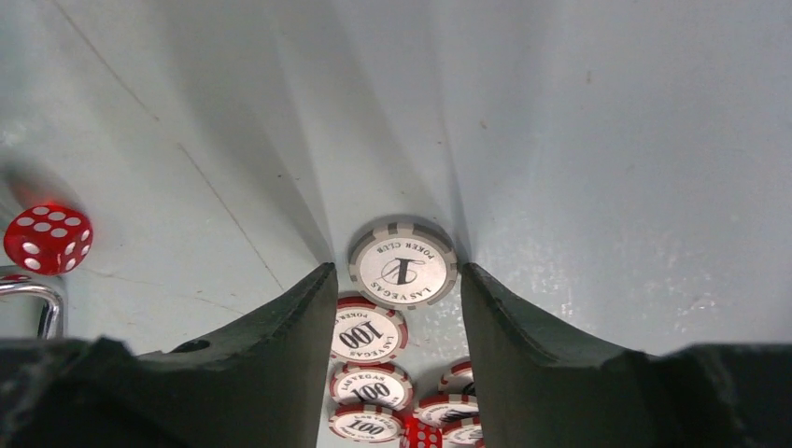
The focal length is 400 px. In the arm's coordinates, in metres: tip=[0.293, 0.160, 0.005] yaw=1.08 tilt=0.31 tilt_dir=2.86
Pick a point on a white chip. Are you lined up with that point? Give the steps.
White chip: pixel (403, 260)
Spot straight below the gripper: (397, 272)
Gap right in the image ≈ 0.002 m
Gap up in the image ≈ 0.007 m
Image right, in the arm's axes = (cos(yaw), sin(yaw)) = (cos(1.08), sin(1.08)) = (0.471, 0.882)
Image up, in the arm's axes = (-sin(yaw), cos(yaw)) = (-0.882, 0.471)
Move = gap right × image right + gap up × image up = 0.002 × (0.471, 0.882) + 0.007 × (-0.882, 0.471) = (-0.005, 0.005) m
New position = tip + move = (0.293, 0.160) + (-0.005, 0.005) = (0.288, 0.165) m
Distance to move = √((-0.005)² + 0.005²) = 0.007 m
Lined up (within 0.02 m)? 0.007 < 0.02, so yes
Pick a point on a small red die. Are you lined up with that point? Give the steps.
Small red die: pixel (48, 238)
Spot straight below the gripper: (397, 272)
Gap right in the image ≈ -0.113 m
Gap up in the image ≈ 0.022 m
Image right, in the arm's axes = (cos(yaw), sin(yaw)) = (cos(1.08), sin(1.08)) = (0.471, 0.882)
Image up, in the arm's axes = (-sin(yaw), cos(yaw)) = (-0.882, 0.471)
Move = gap right × image right + gap up × image up = -0.113 × (0.471, 0.882) + 0.022 × (-0.882, 0.471) = (-0.073, -0.089) m
New position = tip + move = (0.293, 0.160) + (-0.073, -0.089) = (0.220, 0.071) m
Distance to move = √((-0.073)² + (-0.089)²) = 0.115 m
Lined up (within 0.02 m)? 0.115 ≥ 0.02, so no
